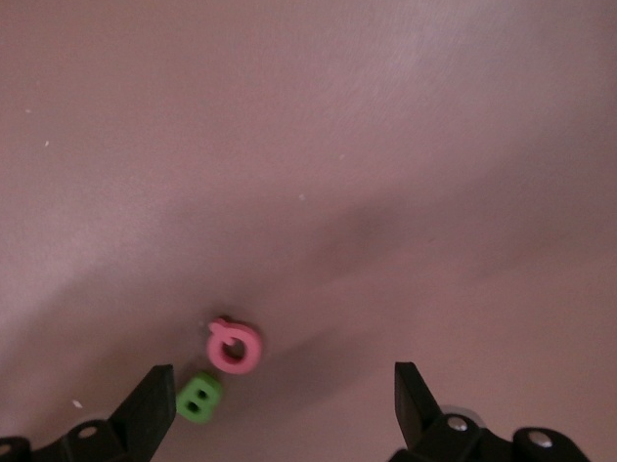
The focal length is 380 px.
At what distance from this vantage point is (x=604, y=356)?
0.776 ft

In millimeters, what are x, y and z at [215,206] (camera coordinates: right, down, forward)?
(-56, -15, 227)

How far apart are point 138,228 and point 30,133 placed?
83 millimetres

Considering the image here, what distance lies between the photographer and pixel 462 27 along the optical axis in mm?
201

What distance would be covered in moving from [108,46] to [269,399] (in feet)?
0.78

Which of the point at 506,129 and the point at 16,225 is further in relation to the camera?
the point at 16,225

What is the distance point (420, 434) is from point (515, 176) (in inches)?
6.42

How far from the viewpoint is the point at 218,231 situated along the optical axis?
0.755ft

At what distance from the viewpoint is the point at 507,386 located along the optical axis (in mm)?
244

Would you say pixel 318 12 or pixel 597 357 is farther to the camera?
pixel 597 357

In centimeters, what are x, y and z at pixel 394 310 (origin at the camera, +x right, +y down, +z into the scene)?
(5.4, 5.0, 23.6)

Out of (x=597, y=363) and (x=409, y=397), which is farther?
(x=597, y=363)

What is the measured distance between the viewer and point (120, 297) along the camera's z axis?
242 millimetres

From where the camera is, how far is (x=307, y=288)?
0.24 m

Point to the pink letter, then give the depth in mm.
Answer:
(234, 345), 246 mm

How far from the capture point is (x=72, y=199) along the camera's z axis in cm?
23.0

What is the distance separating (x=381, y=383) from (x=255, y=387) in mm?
84

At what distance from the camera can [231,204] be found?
0.742 feet
